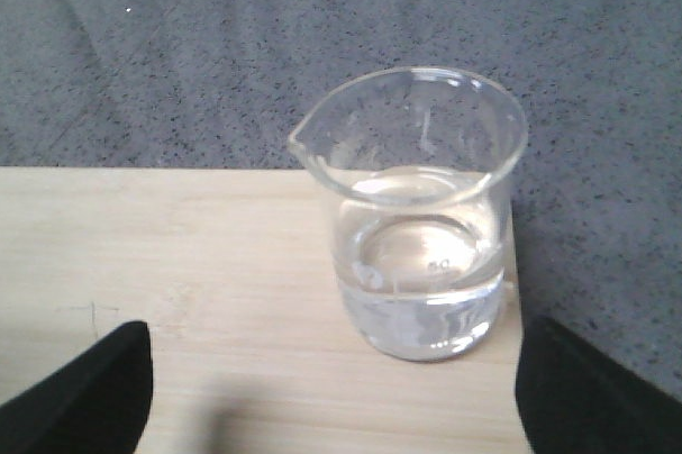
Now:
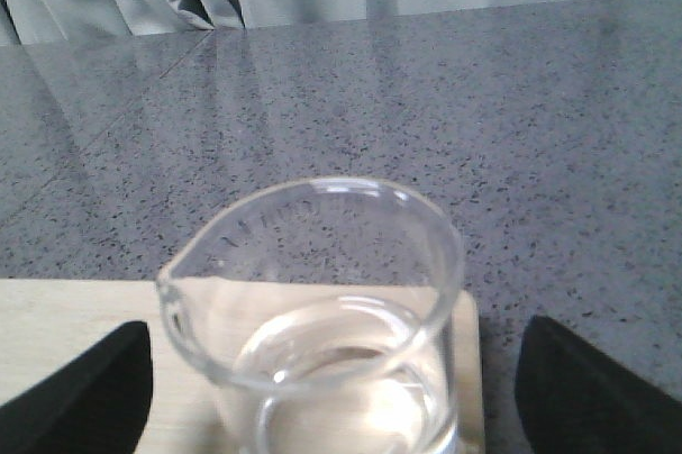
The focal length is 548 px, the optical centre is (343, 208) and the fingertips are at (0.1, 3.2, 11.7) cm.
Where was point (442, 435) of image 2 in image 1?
[490, 271]
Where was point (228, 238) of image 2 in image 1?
[335, 115]
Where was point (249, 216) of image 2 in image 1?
[351, 98]
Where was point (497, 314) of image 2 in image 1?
[522, 197]
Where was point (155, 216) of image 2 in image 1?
[210, 119]
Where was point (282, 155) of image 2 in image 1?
[320, 65]
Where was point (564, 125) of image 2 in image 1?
[583, 37]
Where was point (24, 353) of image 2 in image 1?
[128, 225]
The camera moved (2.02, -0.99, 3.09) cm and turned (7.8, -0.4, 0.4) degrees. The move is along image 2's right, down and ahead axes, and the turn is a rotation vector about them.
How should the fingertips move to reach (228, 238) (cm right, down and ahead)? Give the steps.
Match in image 1: (335, 115)
Lens distortion: small
With the camera's turn undone = (335, 115) rotated by (-7.8, 0.4, -0.4) degrees = (339, 191)
Disparity in x = 339 - 228 = 111 px
Pixels from centre = 339 - 343 = -4 px
Depth = (focal length * move right - pixels from centre * move ahead) / disparity = (548 * 2.02 - (-4) * 3.09) / 111 = (1106.96 - (-12.36)) / 111 = 1119.32 / 111 = 10.1 cm
Right of the camera = (x - centre x) * depth / focal length = (228 - 343) * 10.1 / 548 = -2.1 cm
Down from the camera = (y - centre y) * depth / focal length = (238 - 208) * 10.1 / 548 = 0.6 cm
Offset = (right, down, depth) - fingertips = (-2.1, 0.6, 10.1) - (0.1, 3.2, 11.7) = (-2.2, -2.6, -1.6) cm
Between the fingers? no
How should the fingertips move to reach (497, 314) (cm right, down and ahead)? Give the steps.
Match in image 1: (522, 197)
Lens distortion: small
With the camera's turn undone = (522, 197) rotated by (-7.8, 0.4, -0.4) degrees = (528, 271)
Disparity in y = 271 - 314 = -43 px
Pixels from centre = 271 - 208 = 63 px
Depth = (focal length * move down - pixels from centre * move ahead) / disparity = (548 * (-0.99) - 63 * 3.09) / (-43) = (-542.52 - 194.67) / (-43) = -737.19 / (-43) = 17.1 cm
Right of the camera = (x - centre x) * depth / focal length = (497 - 343) * 17.1 / 548 = 4.8 cm
Down from the camera = (y - centre y) * depth / focal length = (314 - 208) * 17.1 / 548 = 3.3 cm
Offset = (right, down, depth) - fingertips = (4.8, 3.3, 17.1) - (0.1, 3.2, 11.7) = (4.7, 0.1, 5.4) cm
Between the fingers? no
